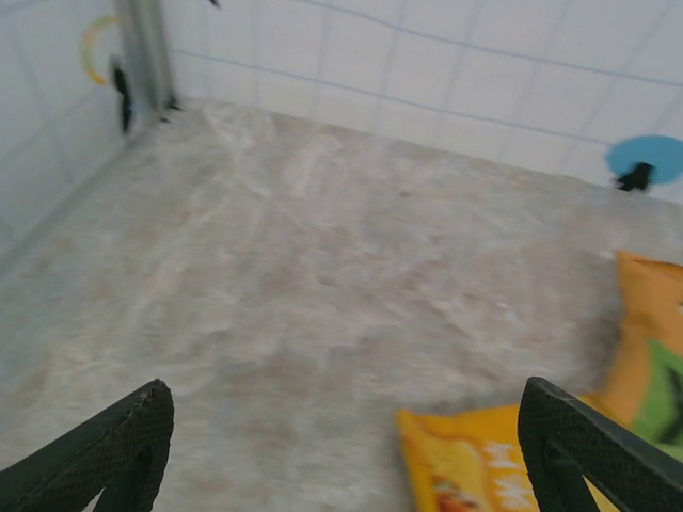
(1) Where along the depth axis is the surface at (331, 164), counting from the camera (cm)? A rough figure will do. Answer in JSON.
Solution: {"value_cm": 43}
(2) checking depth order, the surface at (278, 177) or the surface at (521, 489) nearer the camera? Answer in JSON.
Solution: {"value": "surface at (521, 489)"}
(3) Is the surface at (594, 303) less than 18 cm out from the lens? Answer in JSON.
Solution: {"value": false}
